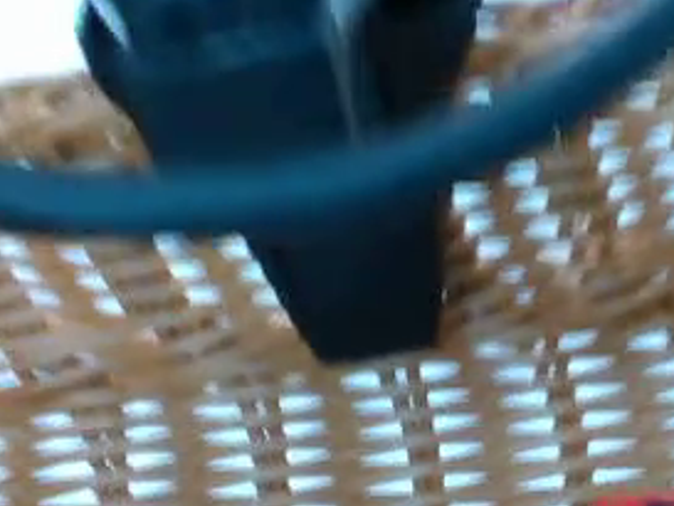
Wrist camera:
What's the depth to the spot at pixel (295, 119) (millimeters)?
198 mm
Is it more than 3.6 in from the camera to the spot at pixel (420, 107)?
Yes
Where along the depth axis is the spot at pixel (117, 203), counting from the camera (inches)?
6.5 in
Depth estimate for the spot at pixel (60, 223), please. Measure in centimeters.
16.5 cm
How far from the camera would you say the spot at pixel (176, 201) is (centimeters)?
16.6 cm
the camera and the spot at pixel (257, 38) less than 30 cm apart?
Yes
